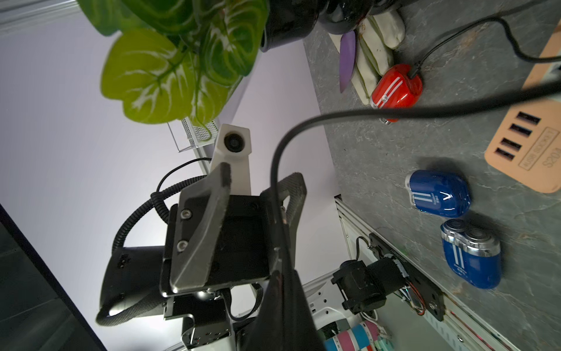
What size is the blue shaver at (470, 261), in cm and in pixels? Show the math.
Physical span ≈ 6.6 cm
Opposite edges: (470, 226), (471, 284)
Span in the image = √((471 - 470)² + (284 - 226)²) = 58 px
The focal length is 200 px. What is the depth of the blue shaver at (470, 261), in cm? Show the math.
Distance from the camera = focal length · physical span / span in the image = 200 · 6.6 / 58 = 22.8 cm
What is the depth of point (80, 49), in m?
0.504
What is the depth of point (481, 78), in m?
0.184
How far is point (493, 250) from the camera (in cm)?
21.0
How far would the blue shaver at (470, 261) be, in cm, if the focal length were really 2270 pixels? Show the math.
Distance from the camera = focal length · physical span / span in the image = 2270 · 6.6 / 58 = 258.3 cm
